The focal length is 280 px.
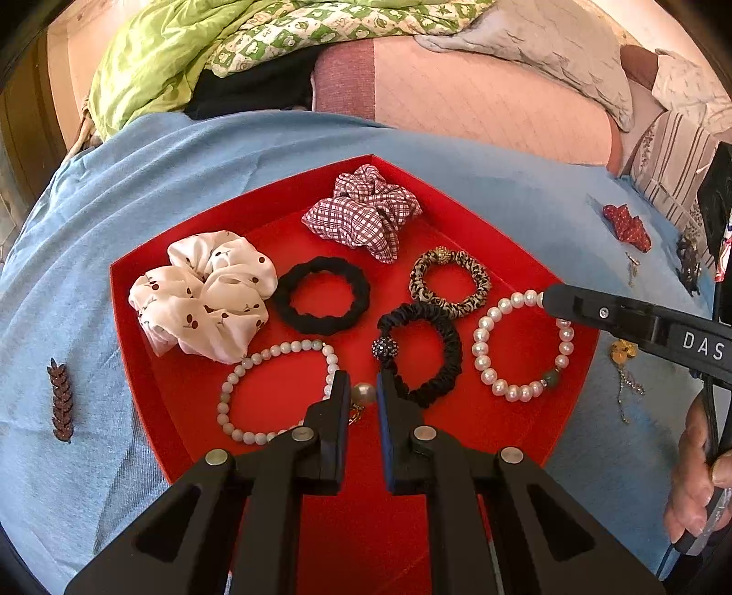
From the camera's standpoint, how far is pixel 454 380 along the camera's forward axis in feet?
0.46

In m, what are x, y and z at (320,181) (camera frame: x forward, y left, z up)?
(0.212, 0.035, 0.102)

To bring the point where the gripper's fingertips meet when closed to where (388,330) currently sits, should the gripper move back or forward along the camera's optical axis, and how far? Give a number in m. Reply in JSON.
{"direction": "forward", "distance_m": 0.020}

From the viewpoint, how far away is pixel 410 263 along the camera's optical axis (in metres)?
0.20

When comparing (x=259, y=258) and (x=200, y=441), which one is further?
(x=259, y=258)

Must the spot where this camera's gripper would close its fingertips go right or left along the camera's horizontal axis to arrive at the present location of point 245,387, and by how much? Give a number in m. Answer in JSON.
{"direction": "left", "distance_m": 0.060}

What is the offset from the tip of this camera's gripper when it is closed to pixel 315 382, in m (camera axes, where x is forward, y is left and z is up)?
(0.007, 0.024, -0.004)

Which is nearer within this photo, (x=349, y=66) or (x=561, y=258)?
(x=561, y=258)

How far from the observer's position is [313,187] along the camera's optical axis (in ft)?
0.69

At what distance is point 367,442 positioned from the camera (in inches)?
4.80

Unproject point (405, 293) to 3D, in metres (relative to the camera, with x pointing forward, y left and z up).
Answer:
(0.178, -0.026, 0.008)

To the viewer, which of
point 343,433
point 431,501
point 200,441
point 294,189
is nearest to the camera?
point 431,501

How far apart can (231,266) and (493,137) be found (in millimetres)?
539

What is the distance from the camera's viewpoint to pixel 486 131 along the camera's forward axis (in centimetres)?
43.0

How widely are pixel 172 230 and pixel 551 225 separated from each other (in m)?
0.36

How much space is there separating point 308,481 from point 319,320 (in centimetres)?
9.3

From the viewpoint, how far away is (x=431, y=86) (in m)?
0.37

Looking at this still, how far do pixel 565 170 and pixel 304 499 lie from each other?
24.53 inches

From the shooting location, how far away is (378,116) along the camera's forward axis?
0.41m

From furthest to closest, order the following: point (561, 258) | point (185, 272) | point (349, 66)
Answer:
1. point (349, 66)
2. point (561, 258)
3. point (185, 272)

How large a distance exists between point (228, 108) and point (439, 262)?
45.4 cm

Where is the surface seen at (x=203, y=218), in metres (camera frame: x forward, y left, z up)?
(0.163, 0.109, 0.060)

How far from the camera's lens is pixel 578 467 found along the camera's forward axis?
0.11 m

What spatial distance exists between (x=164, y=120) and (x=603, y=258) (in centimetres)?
66.3

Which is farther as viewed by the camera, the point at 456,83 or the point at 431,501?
the point at 456,83

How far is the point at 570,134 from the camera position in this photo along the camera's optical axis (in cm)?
41.8

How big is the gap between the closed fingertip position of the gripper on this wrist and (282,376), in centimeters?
4.2
